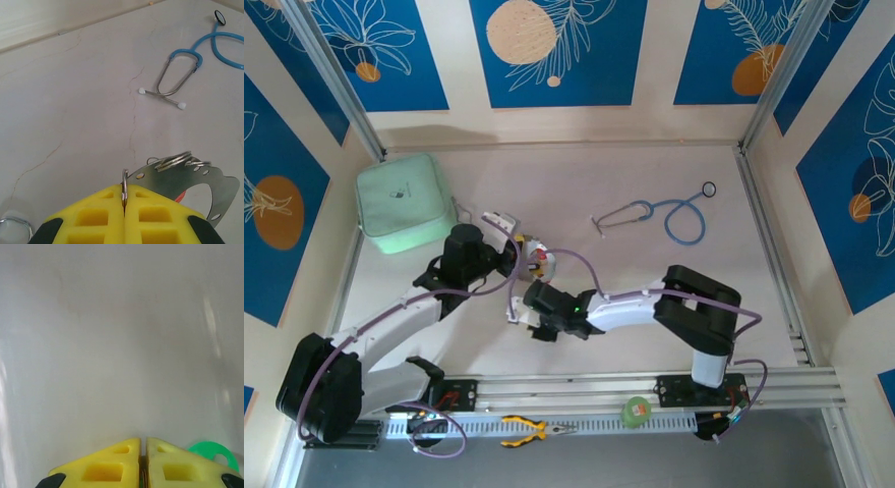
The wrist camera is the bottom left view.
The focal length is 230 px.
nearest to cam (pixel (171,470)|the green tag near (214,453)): Pixel (171,470)
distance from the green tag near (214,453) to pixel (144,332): 2.4 inches
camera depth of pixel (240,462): 3.8 inches
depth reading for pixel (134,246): 4.3 inches
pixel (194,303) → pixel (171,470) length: 2.9 inches
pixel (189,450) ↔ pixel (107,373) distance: 1.9 inches
